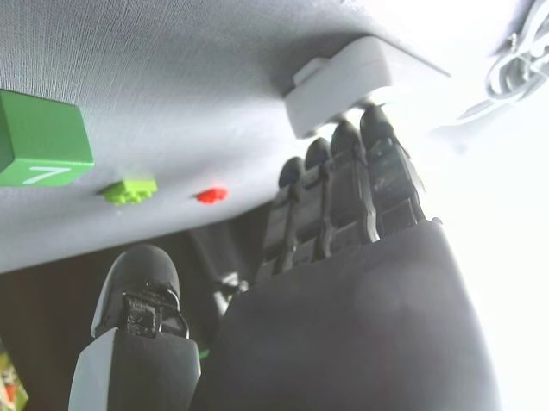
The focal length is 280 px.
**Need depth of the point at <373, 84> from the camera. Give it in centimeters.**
14.6

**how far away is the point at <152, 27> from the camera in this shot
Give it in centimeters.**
10.7

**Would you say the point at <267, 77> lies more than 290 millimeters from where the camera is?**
No.

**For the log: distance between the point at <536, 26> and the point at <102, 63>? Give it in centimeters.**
23.4

